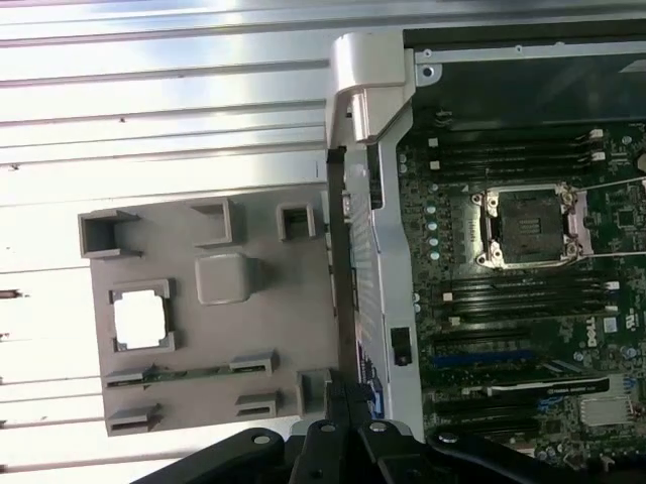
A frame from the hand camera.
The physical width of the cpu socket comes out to 91 mm.
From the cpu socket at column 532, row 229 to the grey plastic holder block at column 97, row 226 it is 386 mm.
